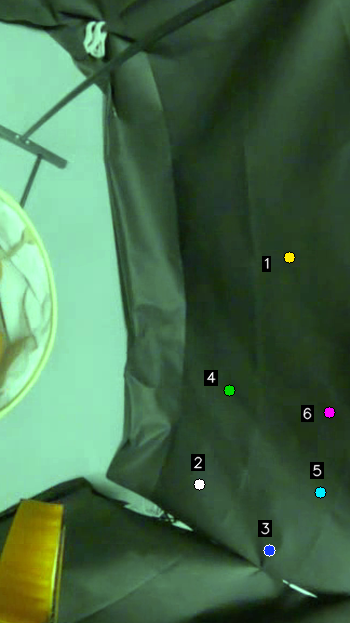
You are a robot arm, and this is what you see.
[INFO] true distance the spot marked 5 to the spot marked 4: 35 cm
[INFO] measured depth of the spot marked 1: 63 cm
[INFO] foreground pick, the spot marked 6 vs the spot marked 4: the spot marked 6
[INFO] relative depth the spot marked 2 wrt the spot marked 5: 22 cm
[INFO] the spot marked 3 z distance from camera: 70 cm
